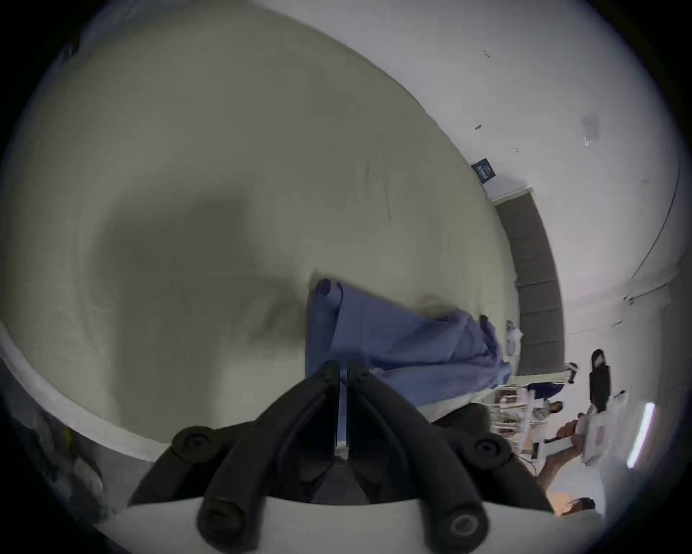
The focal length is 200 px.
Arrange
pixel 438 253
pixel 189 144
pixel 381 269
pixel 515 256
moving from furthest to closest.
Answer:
pixel 515 256 > pixel 438 253 > pixel 381 269 > pixel 189 144

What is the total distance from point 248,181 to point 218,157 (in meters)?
0.041

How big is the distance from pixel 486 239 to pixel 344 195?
2.270 feet

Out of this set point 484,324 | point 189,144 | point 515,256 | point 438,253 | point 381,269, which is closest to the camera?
point 189,144

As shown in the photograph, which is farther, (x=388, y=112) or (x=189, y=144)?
(x=388, y=112)

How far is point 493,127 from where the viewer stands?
715 millimetres

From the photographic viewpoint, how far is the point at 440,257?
0.345 meters

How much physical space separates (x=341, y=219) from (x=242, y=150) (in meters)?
0.128

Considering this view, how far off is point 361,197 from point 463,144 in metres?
1.128

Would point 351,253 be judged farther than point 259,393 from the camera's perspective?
Yes

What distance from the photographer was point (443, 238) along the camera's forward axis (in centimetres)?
37.1

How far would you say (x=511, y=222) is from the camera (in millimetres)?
1012

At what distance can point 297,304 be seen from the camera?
0.547ft

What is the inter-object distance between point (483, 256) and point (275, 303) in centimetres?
64.2

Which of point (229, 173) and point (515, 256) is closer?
point (229, 173)

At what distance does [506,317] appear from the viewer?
69.7cm

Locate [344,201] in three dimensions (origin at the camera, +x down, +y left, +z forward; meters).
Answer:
(-0.088, 0.002, 0.225)

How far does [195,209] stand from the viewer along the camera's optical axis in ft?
0.420

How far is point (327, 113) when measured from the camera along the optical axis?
0.796ft

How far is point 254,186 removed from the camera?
0.533 ft

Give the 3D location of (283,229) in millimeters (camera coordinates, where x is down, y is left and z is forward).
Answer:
(-43, 56, 173)

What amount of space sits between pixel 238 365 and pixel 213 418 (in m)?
0.048

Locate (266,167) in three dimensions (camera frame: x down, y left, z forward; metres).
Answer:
(-0.108, 0.078, 0.173)
